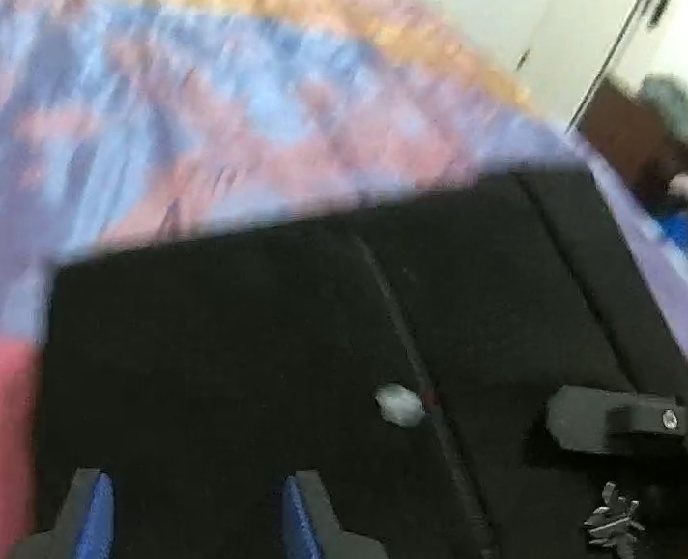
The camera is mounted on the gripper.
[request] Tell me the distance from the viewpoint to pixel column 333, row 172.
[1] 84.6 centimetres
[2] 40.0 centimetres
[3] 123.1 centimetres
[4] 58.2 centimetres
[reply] 4
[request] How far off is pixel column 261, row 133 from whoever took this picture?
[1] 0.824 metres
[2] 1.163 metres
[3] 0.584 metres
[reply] 3
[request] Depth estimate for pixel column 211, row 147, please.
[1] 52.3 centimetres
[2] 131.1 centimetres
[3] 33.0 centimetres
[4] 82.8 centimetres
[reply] 1
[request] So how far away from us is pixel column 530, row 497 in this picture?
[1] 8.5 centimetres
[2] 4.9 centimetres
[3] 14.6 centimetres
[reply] 3
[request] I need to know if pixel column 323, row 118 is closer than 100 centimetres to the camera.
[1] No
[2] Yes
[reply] 2
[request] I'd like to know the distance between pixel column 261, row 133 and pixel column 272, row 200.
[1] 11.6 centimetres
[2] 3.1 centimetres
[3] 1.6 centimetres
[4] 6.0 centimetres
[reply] 1
